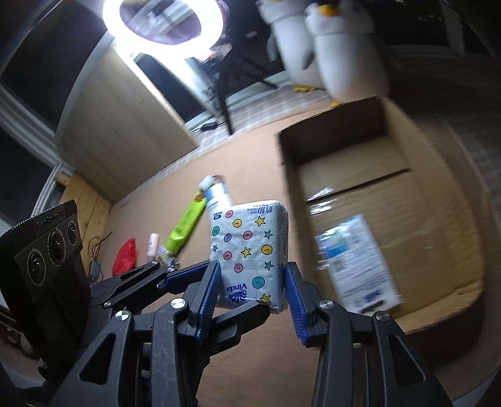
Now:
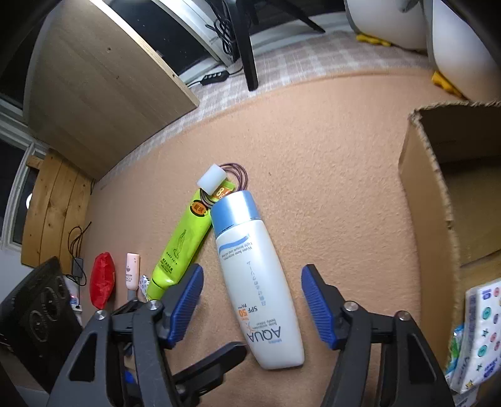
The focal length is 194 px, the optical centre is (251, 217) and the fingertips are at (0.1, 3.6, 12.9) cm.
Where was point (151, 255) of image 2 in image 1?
[167, 233]
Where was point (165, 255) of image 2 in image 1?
[177, 225]
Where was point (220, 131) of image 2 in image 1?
[211, 160]
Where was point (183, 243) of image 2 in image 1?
[189, 217]
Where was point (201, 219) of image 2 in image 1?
[199, 203]
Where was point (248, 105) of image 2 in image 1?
[227, 144]
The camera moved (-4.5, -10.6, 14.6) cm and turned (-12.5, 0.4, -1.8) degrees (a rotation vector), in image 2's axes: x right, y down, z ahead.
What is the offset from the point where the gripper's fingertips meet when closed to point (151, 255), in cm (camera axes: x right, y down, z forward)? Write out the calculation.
Same point in image 1: (167, 233)
Lens distortion: noticeable, but triangulation still works here
Corrected for the turn = (167, 233) rotated by (12.5, -0.4, 1.8) degrees = (165, 188)
Parallax in y = 188 - 255 = -67 px
Pixels from centre = 188 - 217 = -29 px
Depth = (focal length · move down - pixels from centre · move ahead) / parallax = (194 · (-10.6) - (-29) · 14.6) / (-67) = (-2056.4 - (-423.4)) / (-67) = -1633 / (-67) = 24.4 cm
Right of the camera ≈ -14.1 cm
Down from the camera ≈ 5.4 cm
From the fingertips = (right, down, depth) - fingertips = (-14.1, 5.4, 24.4) - (0.1, 3.6, 12.9) = (-14.2, 1.8, 11.5) cm
Between the fingers? no
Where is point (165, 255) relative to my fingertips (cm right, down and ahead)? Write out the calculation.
Same point in image 1: (177, 225)
Lens distortion: small
Corrected for the turn = (177, 225) rotated by (12.5, -0.4, 1.8) degrees = (175, 180)
Parallax in y = 180 - 255 = -75 px
Pixels from centre = 180 - 217 = -37 px
Depth = (focal length · move down - pixels from centre · move ahead) / parallax = (194 · (-10.6) - (-37) · 14.6) / (-75) = (-2056.4 - (-540.2)) / (-75) = -1516.2 / (-75) = 20.2 cm
Right of the camera ≈ -9.8 cm
Down from the camera ≈ 4.3 cm
From the fingertips = (right, down, depth) - fingertips = (-9.8, 4.3, 20.2) - (0.1, 3.6, 12.9) = (-9.9, 0.7, 7.3) cm
Between the fingers? no
